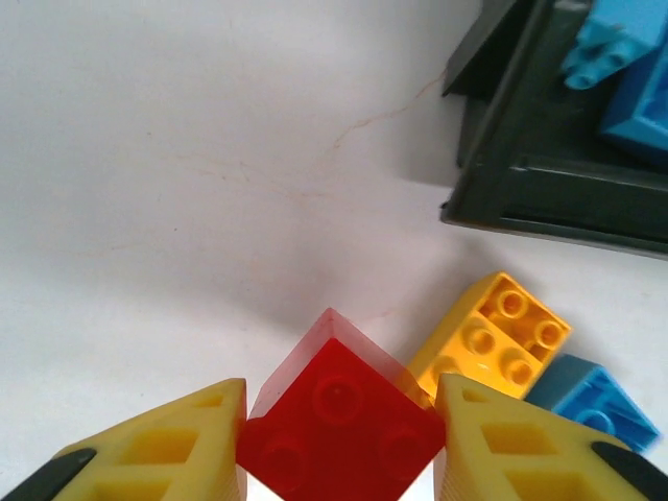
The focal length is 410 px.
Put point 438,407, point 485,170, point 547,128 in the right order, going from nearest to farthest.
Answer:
1. point 438,407
2. point 485,170
3. point 547,128

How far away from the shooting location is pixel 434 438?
75 millimetres

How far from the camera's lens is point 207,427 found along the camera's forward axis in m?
0.070

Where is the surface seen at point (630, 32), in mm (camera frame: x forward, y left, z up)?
(124, -90, 66)

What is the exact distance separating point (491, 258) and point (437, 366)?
0.161ft

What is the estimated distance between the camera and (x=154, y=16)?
0.499ft

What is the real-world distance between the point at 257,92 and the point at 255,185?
0.115 feet

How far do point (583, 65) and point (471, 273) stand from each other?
0.270ft

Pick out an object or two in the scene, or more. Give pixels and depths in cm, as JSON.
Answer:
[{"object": "red brick", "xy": [339, 423], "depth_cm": 7.5}, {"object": "yellow brick", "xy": [496, 338], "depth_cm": 13.3}]

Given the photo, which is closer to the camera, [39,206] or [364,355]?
[364,355]

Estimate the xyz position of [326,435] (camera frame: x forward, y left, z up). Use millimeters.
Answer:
(75, 2, -34)

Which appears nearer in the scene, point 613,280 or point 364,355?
point 364,355

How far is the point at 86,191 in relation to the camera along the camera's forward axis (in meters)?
0.148

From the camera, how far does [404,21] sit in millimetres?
158

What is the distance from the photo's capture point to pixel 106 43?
15.1 cm

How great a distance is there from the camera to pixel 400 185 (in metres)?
0.155

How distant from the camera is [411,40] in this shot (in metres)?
0.158

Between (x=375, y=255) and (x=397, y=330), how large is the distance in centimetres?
2.9
